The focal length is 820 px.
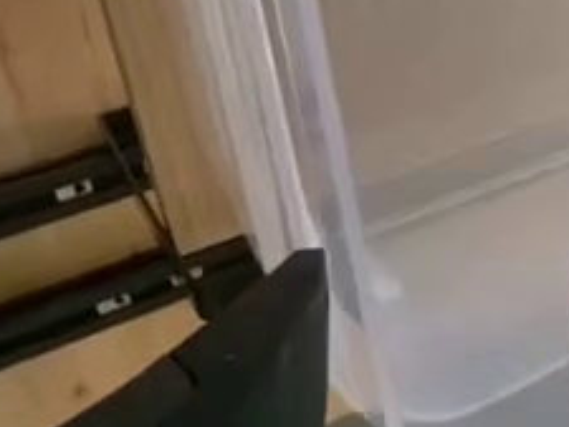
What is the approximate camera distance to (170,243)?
38.9 centimetres

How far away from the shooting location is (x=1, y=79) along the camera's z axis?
0.348m

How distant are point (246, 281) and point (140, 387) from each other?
0.339 metres

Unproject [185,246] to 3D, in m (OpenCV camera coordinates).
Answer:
(-0.045, 0.015, 0.395)

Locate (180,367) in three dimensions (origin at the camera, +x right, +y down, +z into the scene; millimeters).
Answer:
(-9, 13, 74)

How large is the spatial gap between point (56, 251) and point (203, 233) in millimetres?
67

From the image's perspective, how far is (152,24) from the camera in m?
0.362

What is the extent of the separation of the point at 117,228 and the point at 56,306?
0.137ft

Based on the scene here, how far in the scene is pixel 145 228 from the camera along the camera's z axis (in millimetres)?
381

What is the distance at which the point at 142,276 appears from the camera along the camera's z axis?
383 mm

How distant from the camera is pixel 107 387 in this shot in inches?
16.02

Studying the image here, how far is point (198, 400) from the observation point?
0.222 ft

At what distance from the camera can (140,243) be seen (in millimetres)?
384

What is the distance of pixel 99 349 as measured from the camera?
0.395 m

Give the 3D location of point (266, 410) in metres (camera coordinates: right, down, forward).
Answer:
(-0.001, 0.016, 0.071)
